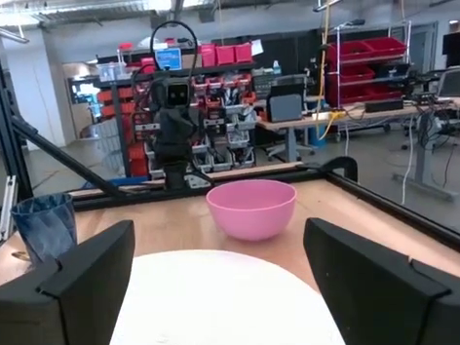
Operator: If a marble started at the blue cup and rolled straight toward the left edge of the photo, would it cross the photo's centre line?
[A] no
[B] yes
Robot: A
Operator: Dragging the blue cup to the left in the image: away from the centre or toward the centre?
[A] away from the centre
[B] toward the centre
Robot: A
